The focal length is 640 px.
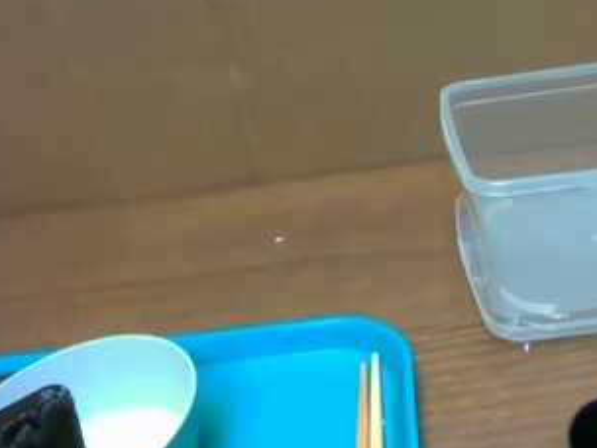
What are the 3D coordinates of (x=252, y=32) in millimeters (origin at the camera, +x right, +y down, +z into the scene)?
(-41, -175, 582)

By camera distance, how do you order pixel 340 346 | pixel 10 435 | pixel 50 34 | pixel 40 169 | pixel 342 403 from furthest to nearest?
pixel 40 169
pixel 50 34
pixel 340 346
pixel 342 403
pixel 10 435

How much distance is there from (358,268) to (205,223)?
183 mm

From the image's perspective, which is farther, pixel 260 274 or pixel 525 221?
pixel 260 274

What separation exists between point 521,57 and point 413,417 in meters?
0.378

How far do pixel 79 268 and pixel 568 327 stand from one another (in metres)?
0.406

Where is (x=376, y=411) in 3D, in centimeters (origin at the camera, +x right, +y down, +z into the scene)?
(4.2, 9.9, 34.0)

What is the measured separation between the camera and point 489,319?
15.12 inches

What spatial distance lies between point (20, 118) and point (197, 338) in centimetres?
36.4

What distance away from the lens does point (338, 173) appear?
0.641 meters

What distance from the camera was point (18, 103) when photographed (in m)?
0.650

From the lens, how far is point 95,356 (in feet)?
1.228

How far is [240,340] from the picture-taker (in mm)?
411

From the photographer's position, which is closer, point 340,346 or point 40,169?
point 340,346

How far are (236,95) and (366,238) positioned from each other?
203 millimetres

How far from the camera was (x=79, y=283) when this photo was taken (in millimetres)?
551

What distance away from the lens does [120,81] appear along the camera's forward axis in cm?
62.4

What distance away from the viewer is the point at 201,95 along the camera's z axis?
24.42 inches

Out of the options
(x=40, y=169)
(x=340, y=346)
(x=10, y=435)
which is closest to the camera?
(x=10, y=435)

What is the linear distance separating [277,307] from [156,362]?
0.367 ft

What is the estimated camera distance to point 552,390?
0.331 meters

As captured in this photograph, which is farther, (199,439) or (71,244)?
(71,244)

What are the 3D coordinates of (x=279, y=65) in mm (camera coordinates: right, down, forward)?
(-16, -148, 595)
